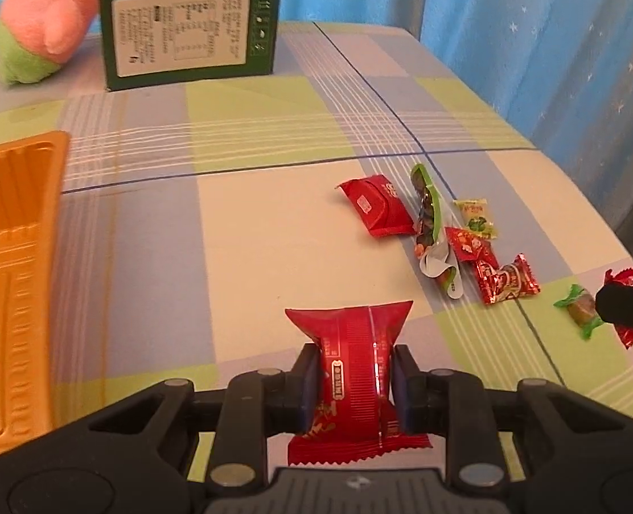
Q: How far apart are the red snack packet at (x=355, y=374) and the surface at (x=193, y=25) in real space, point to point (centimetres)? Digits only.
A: 43
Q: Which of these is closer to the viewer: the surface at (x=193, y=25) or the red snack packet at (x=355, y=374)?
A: red snack packet at (x=355, y=374)
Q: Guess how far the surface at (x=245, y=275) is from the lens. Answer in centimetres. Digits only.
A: 29
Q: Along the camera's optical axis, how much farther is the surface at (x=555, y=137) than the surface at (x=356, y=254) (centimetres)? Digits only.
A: 62
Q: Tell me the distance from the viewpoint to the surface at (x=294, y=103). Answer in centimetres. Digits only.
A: 44
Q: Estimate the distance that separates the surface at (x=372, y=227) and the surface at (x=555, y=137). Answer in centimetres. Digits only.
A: 88
